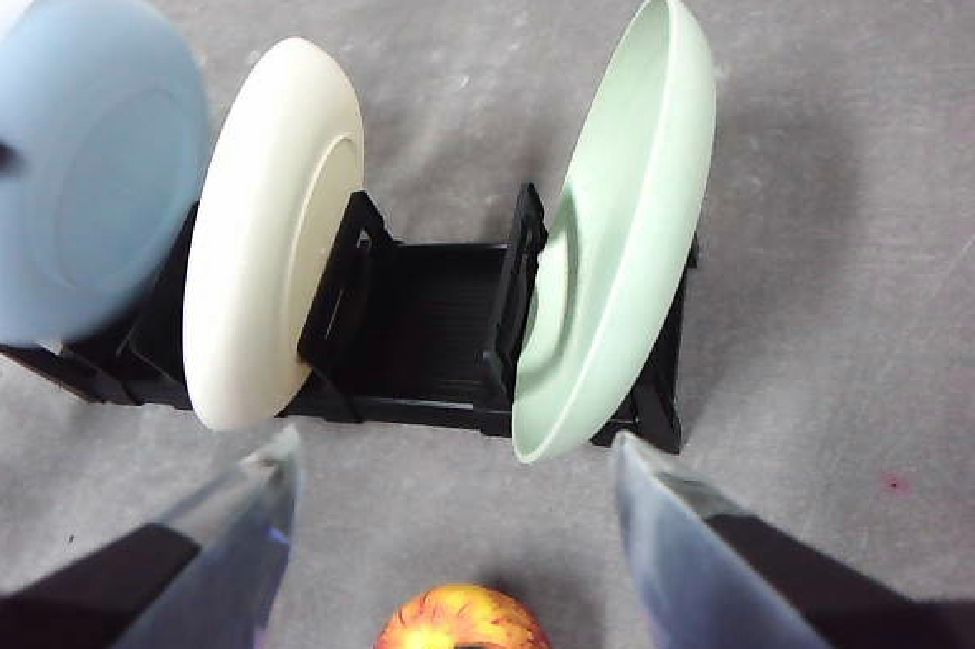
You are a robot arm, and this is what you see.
Question: Quick check: the blue plate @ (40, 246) or the apple, which is closer to the claw?
Answer: The apple.

